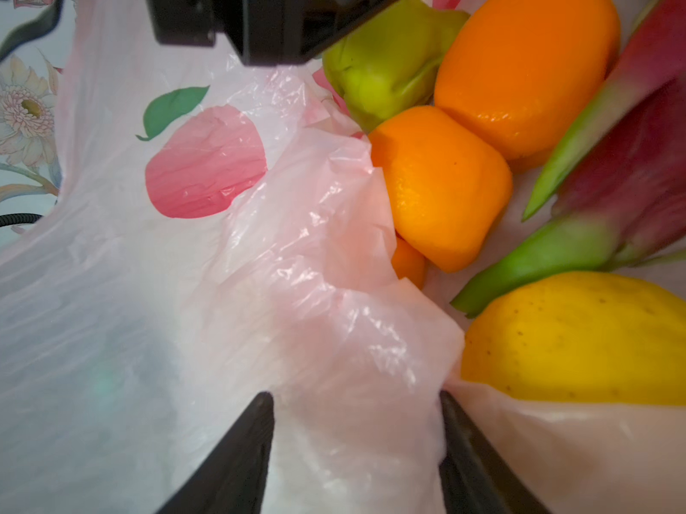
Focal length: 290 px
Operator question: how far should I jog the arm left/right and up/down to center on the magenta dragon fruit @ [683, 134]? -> right by 9.4 cm, then up by 7.7 cm
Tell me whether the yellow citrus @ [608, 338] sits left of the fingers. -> no
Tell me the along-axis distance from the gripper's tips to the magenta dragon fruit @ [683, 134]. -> 2.1 cm
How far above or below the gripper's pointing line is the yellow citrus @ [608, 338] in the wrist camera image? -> up by 2.7 cm
